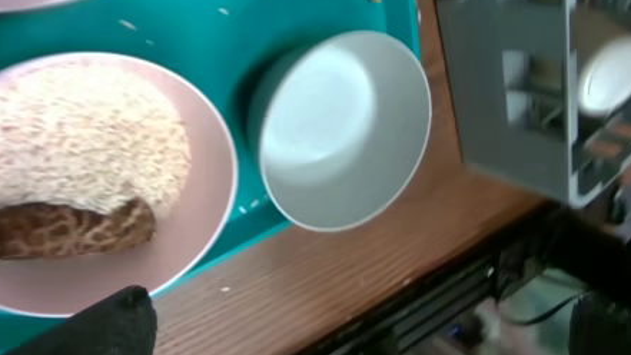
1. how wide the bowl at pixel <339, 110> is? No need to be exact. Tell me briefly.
The bowl at pixel <339, 110> is roughly 0.11 m across.
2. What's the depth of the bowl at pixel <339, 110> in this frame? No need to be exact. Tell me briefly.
The depth at the bowl at pixel <339, 110> is 0.31 m.
